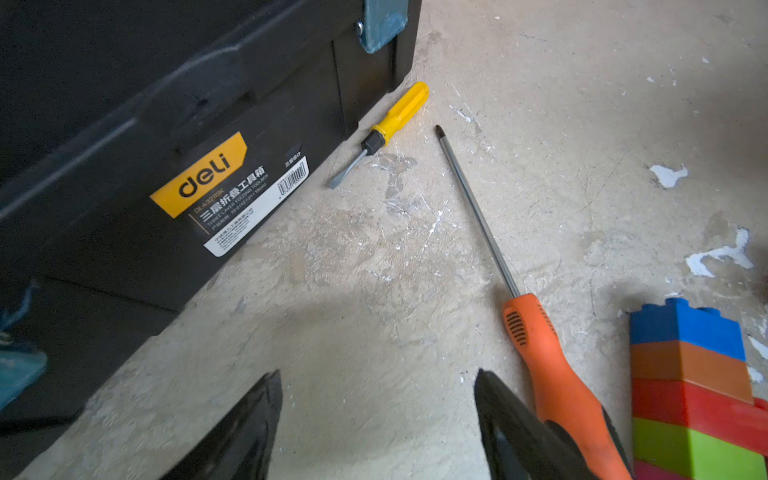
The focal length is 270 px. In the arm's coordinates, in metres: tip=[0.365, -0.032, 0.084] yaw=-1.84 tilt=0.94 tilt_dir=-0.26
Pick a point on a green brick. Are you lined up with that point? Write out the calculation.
Green brick: pixel (678, 449)
Spot straight below the gripper: (383, 385)
Offset right in the picture ≈ 0.139 m
Offset up in the picture ≈ -0.026 m
Picture right, in the arm's axes = (cos(yaw), sin(yaw)) = (cos(-1.84), sin(-1.84)) = (-0.266, -0.964)
Picture up, in the arm's axes = (-sin(yaw), cos(yaw)) = (0.964, -0.266)
Move = offset right × picture right + offset up × picture up = 0.139 × (-0.266, -0.964) + (-0.026) × (0.964, -0.266) = (-0.062, -0.127) m
New position = tip + move = (0.365, -0.032) + (-0.062, -0.127) = (0.303, -0.159) m
Distance to move = √((-0.062)² + (-0.127)²) = 0.141 m
Lined up (within 0.02 m)? 0.141 ≥ 0.02, so no
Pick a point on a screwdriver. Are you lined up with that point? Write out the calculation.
Screwdriver: pixel (409, 104)
Spot straight below the gripper: (383, 385)
Offset right in the picture ≈ 0.024 m
Offset up in the picture ≈ 0.202 m
Picture right, in the arm's axes = (cos(yaw), sin(yaw)) = (cos(-1.84), sin(-1.84)) = (-0.266, -0.964)
Picture up, in the arm's axes = (-sin(yaw), cos(yaw)) = (0.964, -0.266)
Move = offset right × picture right + offset up × picture up = 0.024 × (-0.266, -0.964) + 0.202 × (0.964, -0.266) = (0.188, -0.077) m
New position = tip + move = (0.365, -0.032) + (0.188, -0.077) = (0.553, -0.109) m
Distance to move = √(0.188² + (-0.077)²) = 0.203 m
Lined up (within 0.02 m)? 0.203 ≥ 0.02, so no
